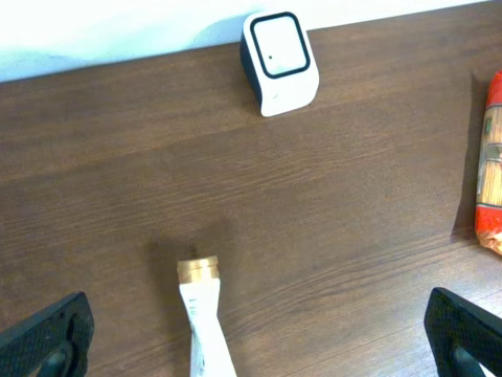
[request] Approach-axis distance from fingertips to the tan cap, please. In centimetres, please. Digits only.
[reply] 23.6
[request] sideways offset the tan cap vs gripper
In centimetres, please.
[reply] left by 7.5
